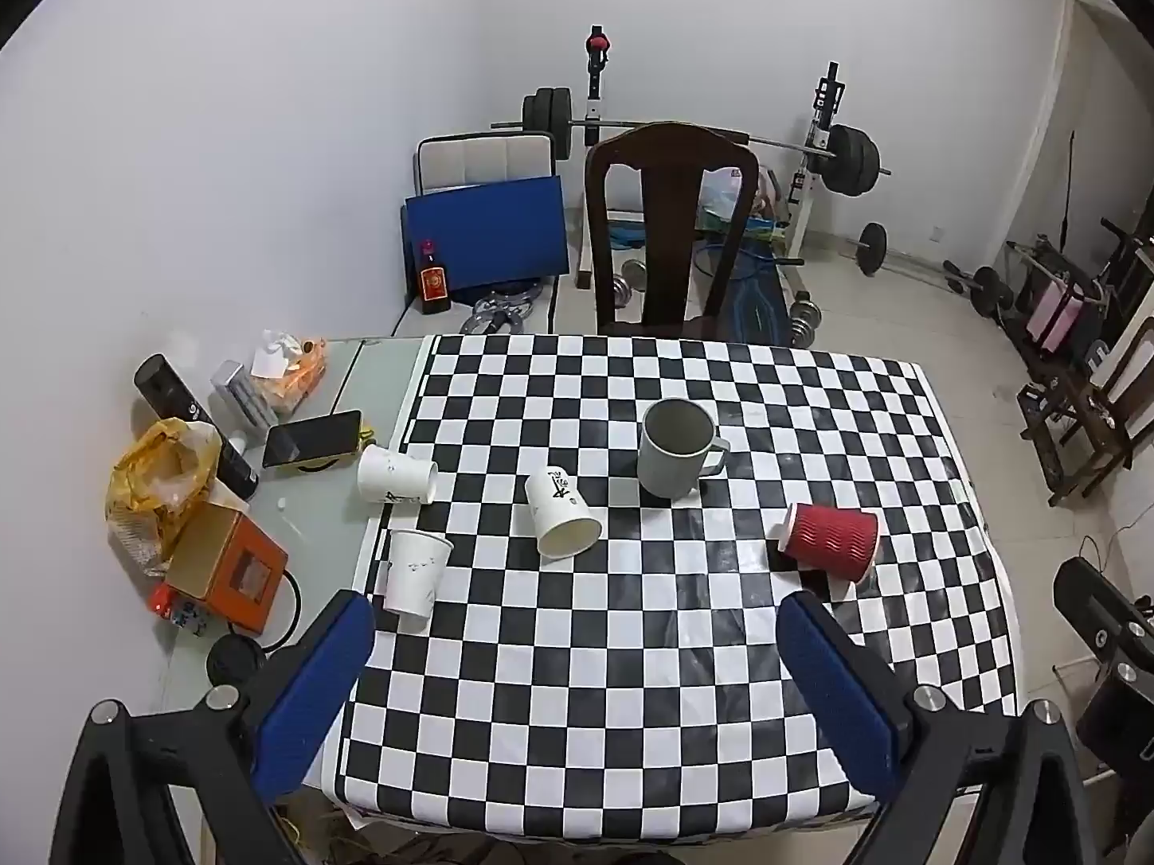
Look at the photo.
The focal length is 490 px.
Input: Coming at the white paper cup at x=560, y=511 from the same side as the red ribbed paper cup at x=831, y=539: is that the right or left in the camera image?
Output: right
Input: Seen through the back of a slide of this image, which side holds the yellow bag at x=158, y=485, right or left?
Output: right
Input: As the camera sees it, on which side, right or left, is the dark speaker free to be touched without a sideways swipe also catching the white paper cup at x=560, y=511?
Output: left
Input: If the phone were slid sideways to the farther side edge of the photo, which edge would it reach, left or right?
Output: right
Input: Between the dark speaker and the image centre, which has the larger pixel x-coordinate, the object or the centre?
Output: the centre
